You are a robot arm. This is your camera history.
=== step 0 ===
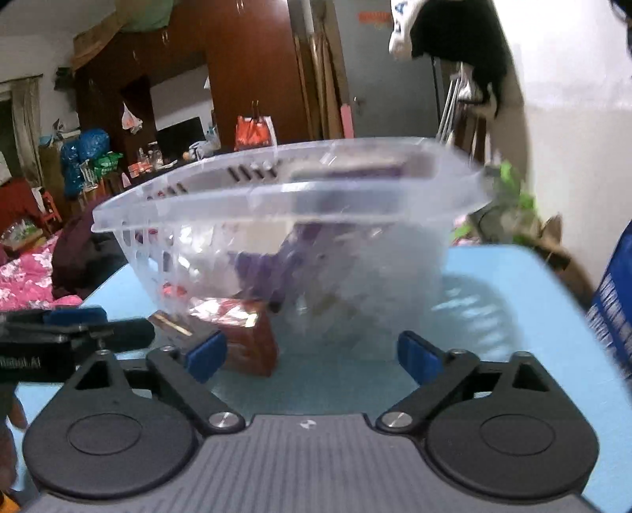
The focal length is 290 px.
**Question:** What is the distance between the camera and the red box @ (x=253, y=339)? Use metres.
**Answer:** 0.2

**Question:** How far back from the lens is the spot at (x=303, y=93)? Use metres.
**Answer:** 2.0

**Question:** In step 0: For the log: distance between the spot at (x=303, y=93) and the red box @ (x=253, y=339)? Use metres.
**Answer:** 2.3

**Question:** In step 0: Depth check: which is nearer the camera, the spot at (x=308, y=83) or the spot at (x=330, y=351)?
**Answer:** spot at (x=330, y=351)

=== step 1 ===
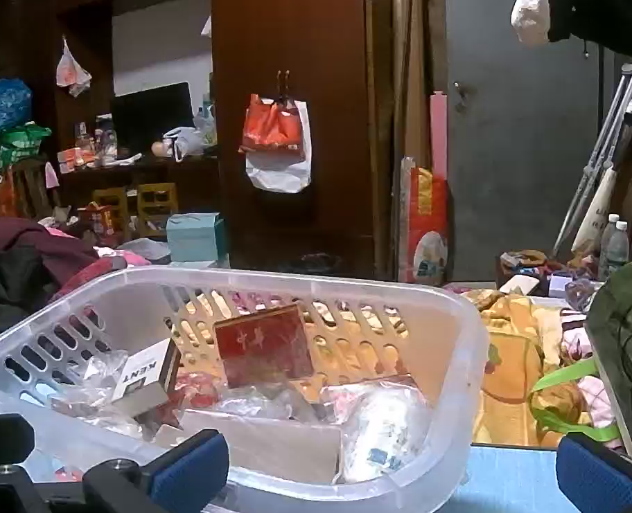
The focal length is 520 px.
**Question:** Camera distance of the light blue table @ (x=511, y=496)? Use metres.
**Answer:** 0.3

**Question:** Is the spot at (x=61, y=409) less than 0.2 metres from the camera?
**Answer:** no

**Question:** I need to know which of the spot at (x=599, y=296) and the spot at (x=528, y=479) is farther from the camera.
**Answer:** spot at (x=599, y=296)

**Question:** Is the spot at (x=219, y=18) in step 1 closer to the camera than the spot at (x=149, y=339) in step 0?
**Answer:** no

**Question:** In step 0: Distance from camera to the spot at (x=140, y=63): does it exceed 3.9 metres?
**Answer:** no

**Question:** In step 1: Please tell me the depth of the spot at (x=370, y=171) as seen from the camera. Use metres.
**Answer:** 2.4

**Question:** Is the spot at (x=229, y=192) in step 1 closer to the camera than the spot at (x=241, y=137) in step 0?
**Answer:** no

